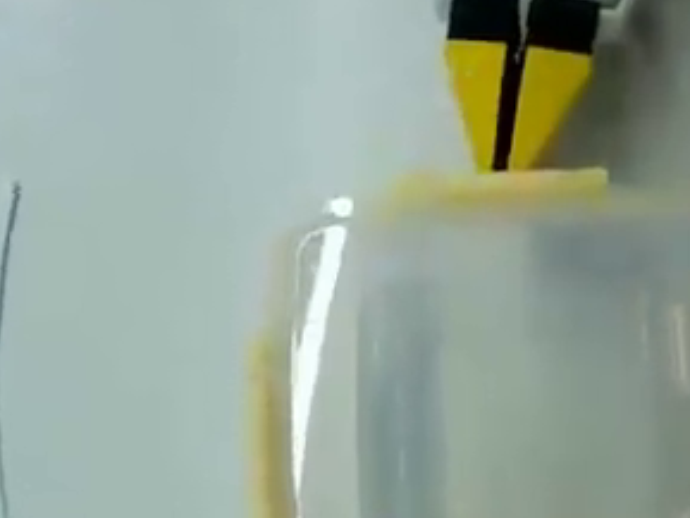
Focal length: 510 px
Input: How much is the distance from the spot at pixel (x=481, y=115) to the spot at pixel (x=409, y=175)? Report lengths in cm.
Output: 8.6
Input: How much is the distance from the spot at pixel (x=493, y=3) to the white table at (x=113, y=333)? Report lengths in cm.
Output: 24.5
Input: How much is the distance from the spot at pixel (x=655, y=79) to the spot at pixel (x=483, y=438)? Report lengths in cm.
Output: 19.1
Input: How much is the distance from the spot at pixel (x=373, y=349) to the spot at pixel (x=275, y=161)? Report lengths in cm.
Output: 10.9
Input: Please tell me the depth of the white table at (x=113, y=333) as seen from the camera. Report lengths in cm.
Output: 26.3
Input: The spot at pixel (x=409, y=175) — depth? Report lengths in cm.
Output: 22.9
